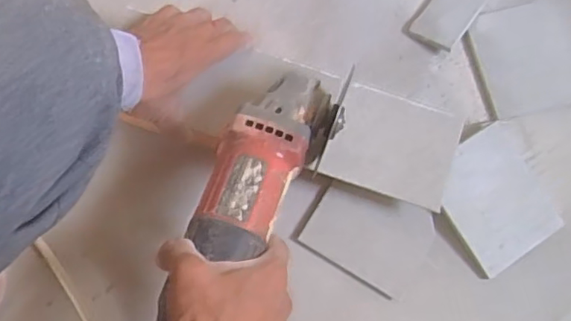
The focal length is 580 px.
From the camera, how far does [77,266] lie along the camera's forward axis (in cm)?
55.3

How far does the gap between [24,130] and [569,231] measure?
49.7 cm

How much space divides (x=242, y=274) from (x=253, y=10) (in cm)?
34.3

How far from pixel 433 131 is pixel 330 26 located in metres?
0.174

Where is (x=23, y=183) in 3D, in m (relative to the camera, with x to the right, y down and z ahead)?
(-0.127, 0.011, 0.283)

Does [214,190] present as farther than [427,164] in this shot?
No

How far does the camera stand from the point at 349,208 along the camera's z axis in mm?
569

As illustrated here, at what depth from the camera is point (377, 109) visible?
54.1 cm

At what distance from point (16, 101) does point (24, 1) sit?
44mm

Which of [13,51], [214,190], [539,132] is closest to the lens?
[13,51]

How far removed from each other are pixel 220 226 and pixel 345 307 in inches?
7.55

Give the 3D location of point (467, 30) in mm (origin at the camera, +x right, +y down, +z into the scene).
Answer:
(192, -138, 612)

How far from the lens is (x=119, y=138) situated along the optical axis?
580 mm

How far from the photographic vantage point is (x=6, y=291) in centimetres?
54.5

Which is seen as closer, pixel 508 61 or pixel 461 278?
pixel 461 278

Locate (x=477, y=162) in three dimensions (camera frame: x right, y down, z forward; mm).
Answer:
(186, 2, 558)

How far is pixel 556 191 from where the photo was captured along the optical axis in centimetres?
56.9

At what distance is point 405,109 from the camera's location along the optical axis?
0.546 m

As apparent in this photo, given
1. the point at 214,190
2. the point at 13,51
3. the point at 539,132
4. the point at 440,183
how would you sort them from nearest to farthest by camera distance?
the point at 13,51, the point at 214,190, the point at 440,183, the point at 539,132

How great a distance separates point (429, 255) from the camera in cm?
56.0

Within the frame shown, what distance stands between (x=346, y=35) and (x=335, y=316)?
0.968 ft

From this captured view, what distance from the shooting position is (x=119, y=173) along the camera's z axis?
1.887 feet
